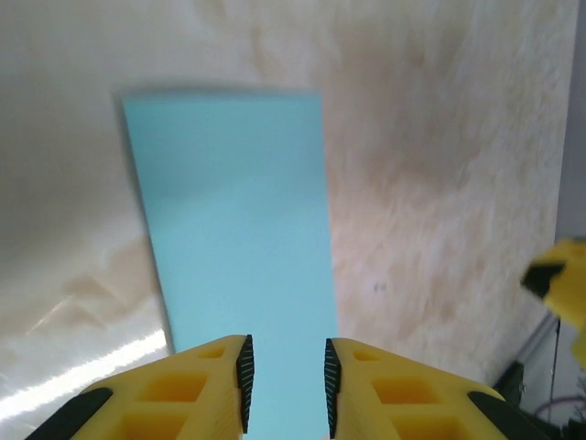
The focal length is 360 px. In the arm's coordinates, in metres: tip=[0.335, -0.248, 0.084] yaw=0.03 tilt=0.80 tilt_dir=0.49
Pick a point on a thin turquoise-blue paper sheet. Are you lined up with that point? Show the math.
Thin turquoise-blue paper sheet: at (231, 165)
Going straight down, the gripper lands at: (172, 291)
Error right in the image ≈ 0.027 m
Error up in the image ≈ 0.050 m
Image right, in the arm's axes = (cos(yaw), sin(yaw)) = (cos(0.03), sin(0.03)) = (1.000, 0.030)
Image up, in the arm's axes = (-sin(yaw), cos(yaw)) = (-0.030, 1.000)
Move = error right · image right + error up · image up = 0.027 · (1.000, 0.030) + 0.050 · (-0.030, 1.000) = (0.025, 0.051) m
Target = tip + move = (0.335, -0.248) + (0.025, 0.051) = (0.360, -0.197) m
Length of the move = √(0.025² + 0.051²) = 0.057 m
Lined up (within 0.02 m)? 0.057 ≥ 0.02, so no
